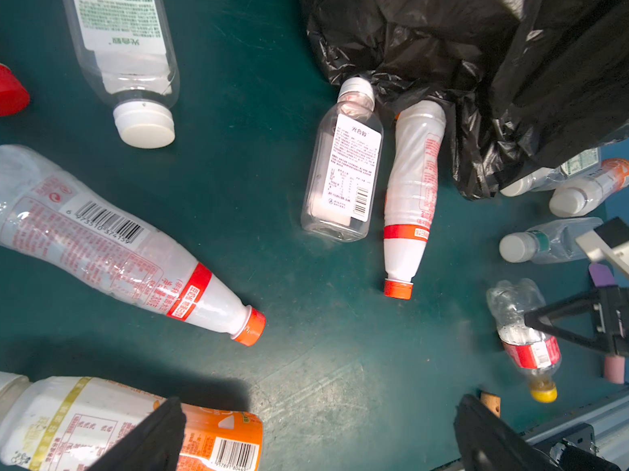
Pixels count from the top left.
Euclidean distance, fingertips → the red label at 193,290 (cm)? 14.4 cm
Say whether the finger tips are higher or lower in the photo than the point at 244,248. lower
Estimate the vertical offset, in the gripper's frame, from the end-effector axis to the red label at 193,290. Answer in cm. 3.0 cm down
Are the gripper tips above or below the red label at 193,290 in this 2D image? below
